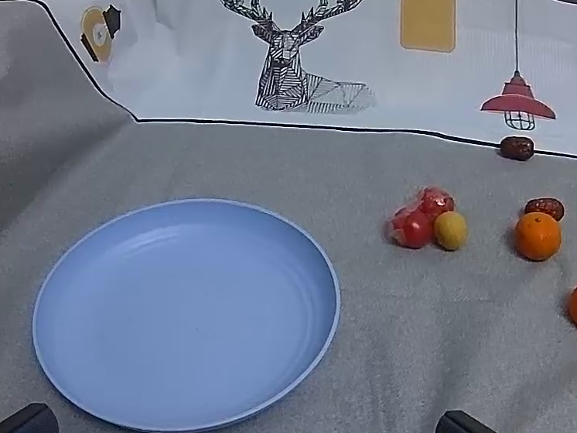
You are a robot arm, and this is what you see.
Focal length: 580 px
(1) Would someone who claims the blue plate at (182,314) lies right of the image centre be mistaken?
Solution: Yes.
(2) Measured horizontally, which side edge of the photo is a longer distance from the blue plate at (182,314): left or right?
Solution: Right.
